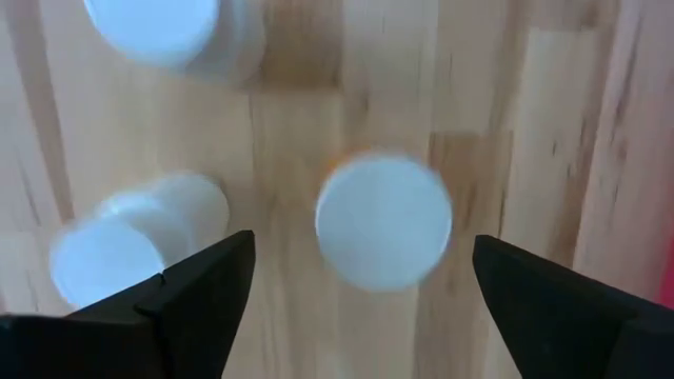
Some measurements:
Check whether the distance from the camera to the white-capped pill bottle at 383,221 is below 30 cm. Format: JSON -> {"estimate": true}
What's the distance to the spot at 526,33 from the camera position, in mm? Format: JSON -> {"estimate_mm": 162}
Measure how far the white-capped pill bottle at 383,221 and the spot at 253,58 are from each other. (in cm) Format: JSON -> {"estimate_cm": 8.8}
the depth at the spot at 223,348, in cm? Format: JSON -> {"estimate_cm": 8.5}
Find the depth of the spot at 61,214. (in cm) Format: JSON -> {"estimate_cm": 17.1}
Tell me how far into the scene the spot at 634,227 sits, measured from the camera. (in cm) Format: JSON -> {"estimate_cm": 18.9}
